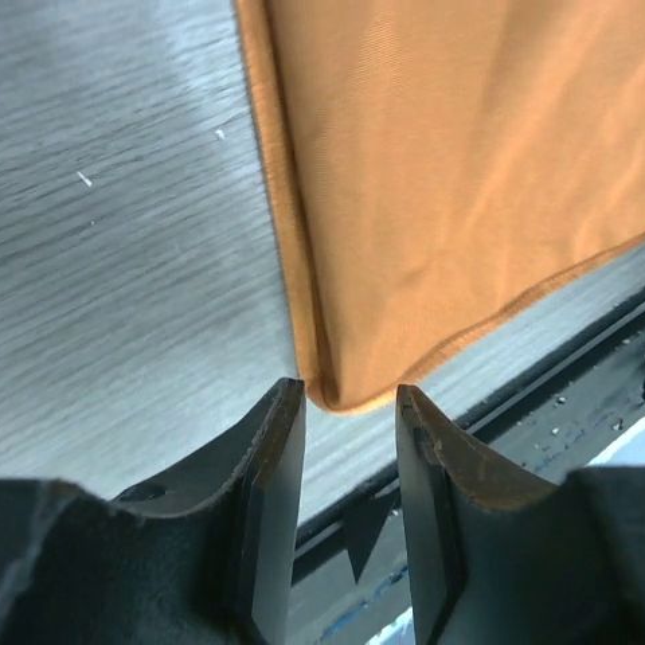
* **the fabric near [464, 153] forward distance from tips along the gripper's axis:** 85mm
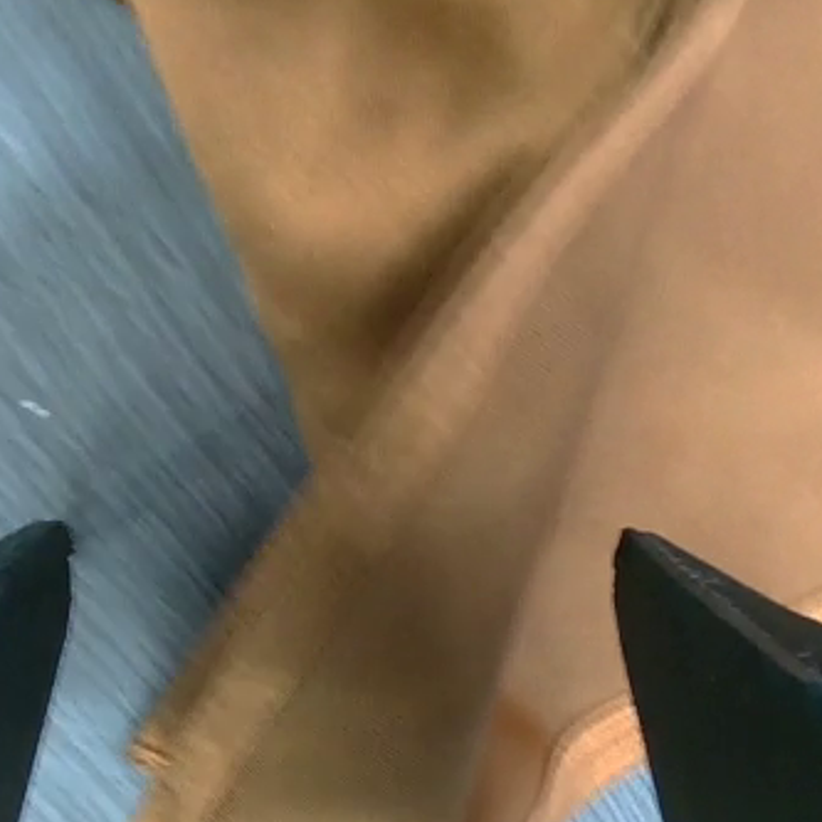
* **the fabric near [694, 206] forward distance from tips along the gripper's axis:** 57mm
